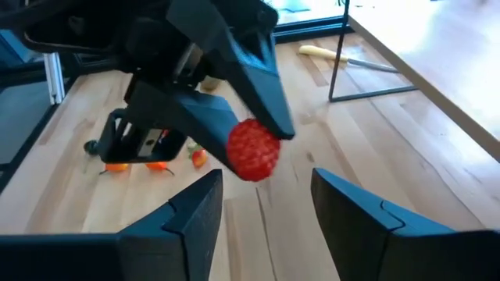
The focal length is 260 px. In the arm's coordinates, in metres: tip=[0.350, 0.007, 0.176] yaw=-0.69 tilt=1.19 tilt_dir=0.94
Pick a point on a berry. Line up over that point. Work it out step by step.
Berry: pixel (251, 148)
Where the gripper would land: (272, 182)
Gap right in the image ≈ -0.006 m
Gap up in the image ≈ 0.000 m
Image right, in the arm's axes = (cos(yaw), sin(yaw)) = (cos(-0.69), sin(-0.69)) = (0.771, -0.637)
Image up, in the arm's axes = (-sin(yaw), cos(yaw)) = (0.637, 0.771)
Move = gap right × image right + gap up × image up = -0.006 × (0.771, -0.637) + 0.000 × (0.637, 0.771) = (-0.005, 0.004) m
Goal = tip + move = (0.350, 0.007) + (-0.005, 0.004) = (0.345, 0.011) m
Distance to move = √((-0.005)² + 0.004²) = 0.006 m
Lined up before the move (within 0.02 m)? 0.006 < 0.02, so yes
